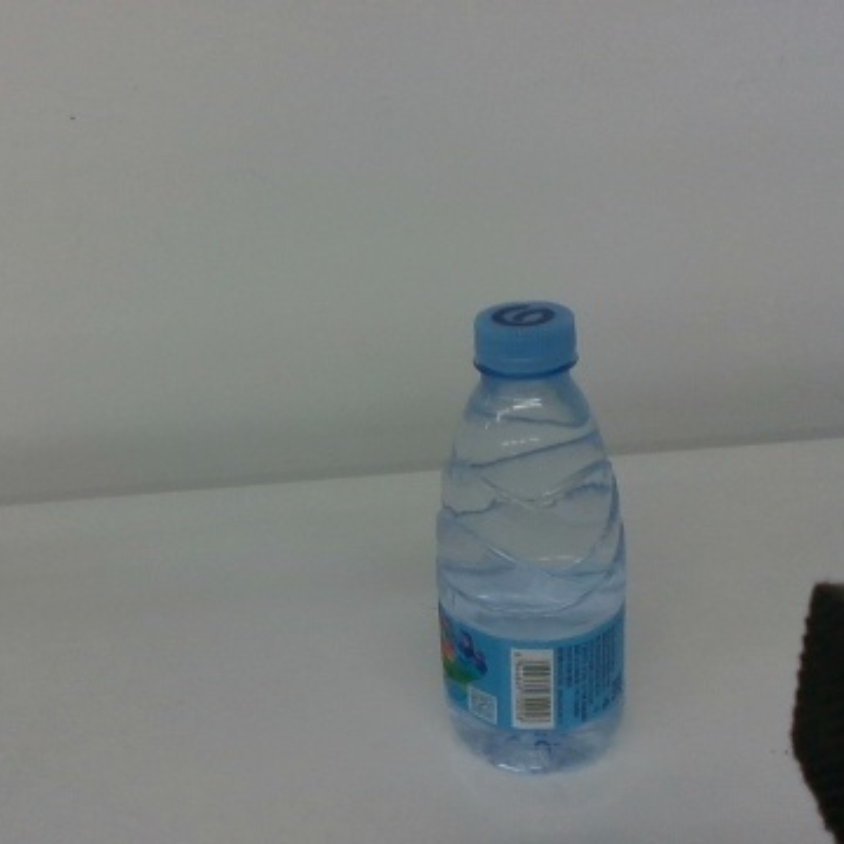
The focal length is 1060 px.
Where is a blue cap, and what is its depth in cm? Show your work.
Position in the image: (521, 329)
Edges: (474, 338), (575, 338)
Size in pixels = 575 - 474 = 101 px
Physical size ≈ 3.0 cm
Depth = focal length · physical size / size in pixels = 1060 · 3.0 / 101 = 31.5 cm
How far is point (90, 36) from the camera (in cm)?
55.8
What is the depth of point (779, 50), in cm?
55.7
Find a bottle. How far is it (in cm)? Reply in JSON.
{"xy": [531, 566], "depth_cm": 33.2}
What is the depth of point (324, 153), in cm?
58.2
